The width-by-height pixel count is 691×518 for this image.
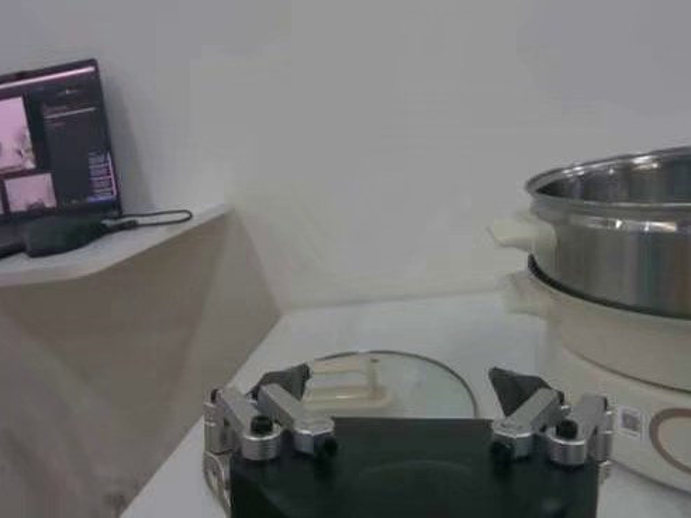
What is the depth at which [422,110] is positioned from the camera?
2.347 feet

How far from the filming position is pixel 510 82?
0.678 metres

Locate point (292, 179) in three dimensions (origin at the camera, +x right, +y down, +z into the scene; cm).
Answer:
(-8.8, -13.4, 79.1)

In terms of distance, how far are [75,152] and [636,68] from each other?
902 millimetres

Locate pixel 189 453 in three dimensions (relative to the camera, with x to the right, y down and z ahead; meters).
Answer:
(-0.165, 0.207, 0.505)

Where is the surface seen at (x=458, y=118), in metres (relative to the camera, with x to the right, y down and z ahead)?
(0.176, -0.217, 0.708)

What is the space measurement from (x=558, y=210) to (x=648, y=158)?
225mm

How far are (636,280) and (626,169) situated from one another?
24.0 cm

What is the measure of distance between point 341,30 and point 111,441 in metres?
0.943

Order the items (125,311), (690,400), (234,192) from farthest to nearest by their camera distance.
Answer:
(125,311)
(234,192)
(690,400)

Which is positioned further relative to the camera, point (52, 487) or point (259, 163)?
point (52, 487)

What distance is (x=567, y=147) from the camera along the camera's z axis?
26.80 inches

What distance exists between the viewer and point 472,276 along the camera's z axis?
0.761 metres

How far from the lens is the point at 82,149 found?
815 millimetres

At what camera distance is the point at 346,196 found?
77.7 cm

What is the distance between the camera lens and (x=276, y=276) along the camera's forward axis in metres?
0.843

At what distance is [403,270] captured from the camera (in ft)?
2.586

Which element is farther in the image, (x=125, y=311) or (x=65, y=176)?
(x=125, y=311)

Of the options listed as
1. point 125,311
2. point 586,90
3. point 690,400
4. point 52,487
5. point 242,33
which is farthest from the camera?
point 52,487

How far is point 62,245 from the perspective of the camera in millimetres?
572

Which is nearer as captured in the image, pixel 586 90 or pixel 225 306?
pixel 586 90

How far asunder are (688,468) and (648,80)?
557mm

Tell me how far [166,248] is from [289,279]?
23.3cm
